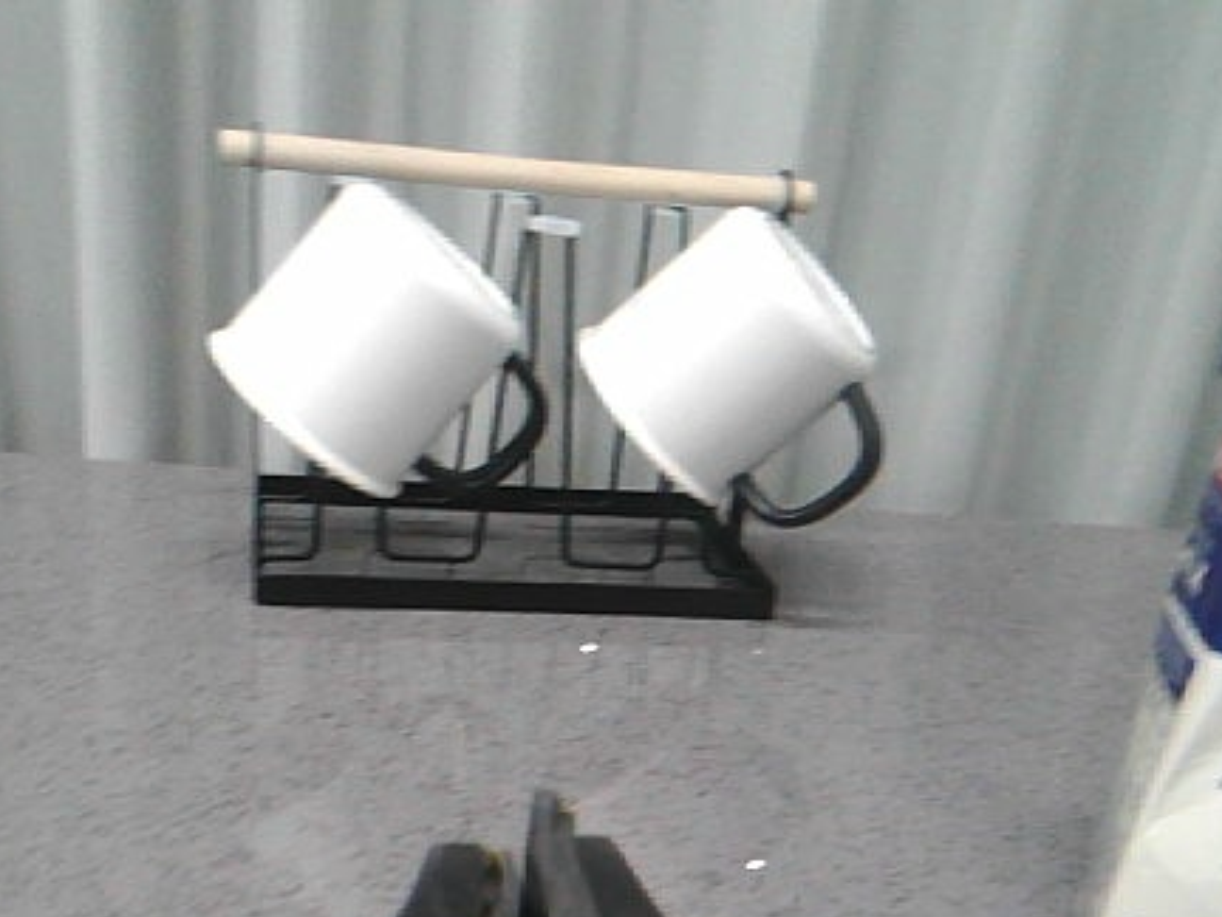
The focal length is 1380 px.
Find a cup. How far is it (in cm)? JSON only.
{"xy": [377, 326], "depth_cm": 50.3}
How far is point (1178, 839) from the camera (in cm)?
32.8
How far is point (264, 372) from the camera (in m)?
0.516
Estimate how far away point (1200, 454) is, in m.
0.791
